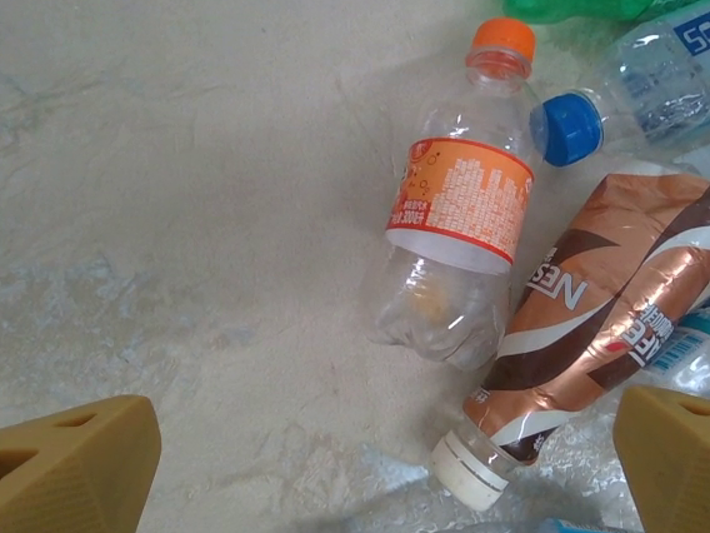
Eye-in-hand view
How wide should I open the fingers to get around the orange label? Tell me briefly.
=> Somewhere near 5.2 centimetres.
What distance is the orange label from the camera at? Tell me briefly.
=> I'd say 19.4 centimetres.
